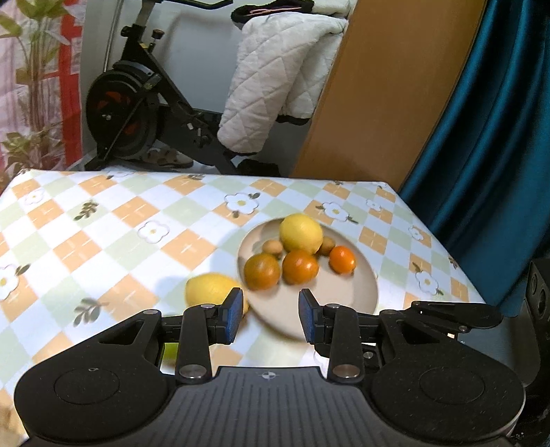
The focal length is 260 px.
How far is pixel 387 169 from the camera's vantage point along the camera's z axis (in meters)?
0.67

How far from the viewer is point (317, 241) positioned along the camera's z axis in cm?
34.1

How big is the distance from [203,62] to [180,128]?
39.8cm

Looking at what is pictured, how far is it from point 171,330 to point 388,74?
2.172 feet

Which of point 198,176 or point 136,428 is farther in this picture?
point 198,176

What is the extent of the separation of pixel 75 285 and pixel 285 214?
13.13 inches

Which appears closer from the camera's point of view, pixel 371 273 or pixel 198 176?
pixel 371 273

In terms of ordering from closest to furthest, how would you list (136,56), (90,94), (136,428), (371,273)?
1. (136,428)
2. (371,273)
3. (136,56)
4. (90,94)

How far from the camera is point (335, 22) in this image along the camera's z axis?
24.86 inches

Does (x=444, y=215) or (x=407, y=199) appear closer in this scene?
(x=444, y=215)

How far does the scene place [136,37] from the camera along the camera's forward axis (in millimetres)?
762

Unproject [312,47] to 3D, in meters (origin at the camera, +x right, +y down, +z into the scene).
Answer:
(0.116, -0.536, 0.659)

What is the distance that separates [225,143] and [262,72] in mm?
261

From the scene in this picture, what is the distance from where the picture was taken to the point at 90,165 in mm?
1072

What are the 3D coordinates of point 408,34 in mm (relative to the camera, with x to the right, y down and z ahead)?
(317, -451, 436)

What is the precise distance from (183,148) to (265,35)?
2.069 feet

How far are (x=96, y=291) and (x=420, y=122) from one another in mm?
754

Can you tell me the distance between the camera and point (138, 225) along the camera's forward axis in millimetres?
331

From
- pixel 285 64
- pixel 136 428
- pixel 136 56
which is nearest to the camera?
pixel 136 428

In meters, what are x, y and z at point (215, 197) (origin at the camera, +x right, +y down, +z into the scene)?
(-0.098, -0.044, 0.423)

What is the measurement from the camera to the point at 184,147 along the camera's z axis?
108.7 cm

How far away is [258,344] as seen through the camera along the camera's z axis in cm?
25.8

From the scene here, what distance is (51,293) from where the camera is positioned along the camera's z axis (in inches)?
8.28
